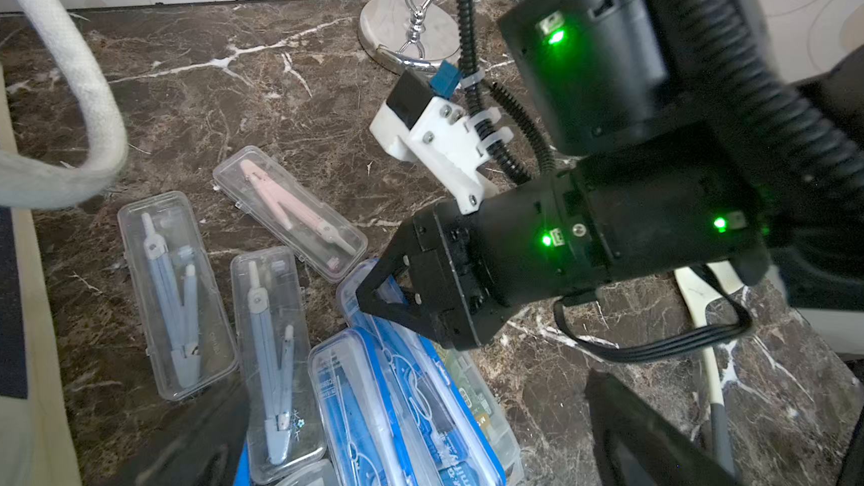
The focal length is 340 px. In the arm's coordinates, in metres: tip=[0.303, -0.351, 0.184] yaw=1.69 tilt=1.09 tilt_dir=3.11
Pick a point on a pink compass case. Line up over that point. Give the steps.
Pink compass case: pixel (292, 209)
Going straight down, the gripper lands at: (354, 423)
Gap right in the image: about -0.064 m
Gap up in the image: about 0.146 m
Image right, in the arm's axes = (cos(yaw), sin(yaw)) = (cos(1.69), sin(1.69)) = (-0.119, 0.993)
Image up, in the arm's axes = (-sin(yaw), cos(yaw)) = (-0.993, -0.119)
Move = gap right * image right + gap up * image up = -0.064 * (-0.119, 0.993) + 0.146 * (-0.993, -0.119) = (-0.137, -0.081) m
New position = tip + move = (0.303, -0.351) + (-0.137, -0.081) = (0.166, -0.432) m
Length of the move = sqrt((-0.137)^2 + (-0.081)^2) = 0.159 m
Lined up already (within 0.02 m)? 0.159 >= 0.02, so no
